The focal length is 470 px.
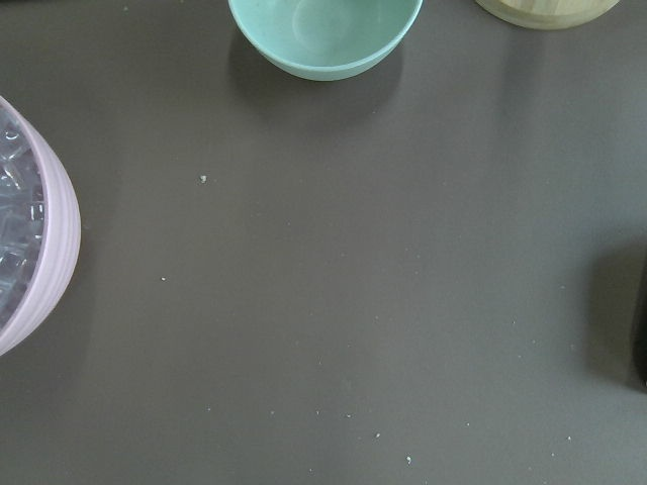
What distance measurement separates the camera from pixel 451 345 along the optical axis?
339mm

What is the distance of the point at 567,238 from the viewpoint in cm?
34.4

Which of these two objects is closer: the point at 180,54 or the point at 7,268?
the point at 7,268

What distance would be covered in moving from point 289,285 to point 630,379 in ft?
0.830

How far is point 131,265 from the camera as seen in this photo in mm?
356

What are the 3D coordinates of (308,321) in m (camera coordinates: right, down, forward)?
(-0.012, 0.060, 0.345)

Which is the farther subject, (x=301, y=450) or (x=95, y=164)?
(x=95, y=164)

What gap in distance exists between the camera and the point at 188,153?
363mm

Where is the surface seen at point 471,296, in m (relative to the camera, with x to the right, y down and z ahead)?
(0.108, 0.041, 0.343)

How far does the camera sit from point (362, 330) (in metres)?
0.343

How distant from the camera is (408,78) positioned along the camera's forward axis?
363 millimetres

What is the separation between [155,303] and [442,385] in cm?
22.0

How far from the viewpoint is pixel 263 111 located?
364 mm

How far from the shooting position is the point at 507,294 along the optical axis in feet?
1.120

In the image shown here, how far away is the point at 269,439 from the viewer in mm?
337

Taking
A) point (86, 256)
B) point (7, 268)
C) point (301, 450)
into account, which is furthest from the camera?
point (86, 256)

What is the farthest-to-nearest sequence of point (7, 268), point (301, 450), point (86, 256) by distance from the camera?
point (86, 256), point (301, 450), point (7, 268)

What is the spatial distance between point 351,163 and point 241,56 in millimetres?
123

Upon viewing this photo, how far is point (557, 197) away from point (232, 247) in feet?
0.808

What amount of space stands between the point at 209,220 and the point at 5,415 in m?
0.210

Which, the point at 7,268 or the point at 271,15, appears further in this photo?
the point at 271,15

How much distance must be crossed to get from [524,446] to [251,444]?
0.637ft

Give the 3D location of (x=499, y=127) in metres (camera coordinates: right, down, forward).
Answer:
(0.133, -0.086, 0.355)
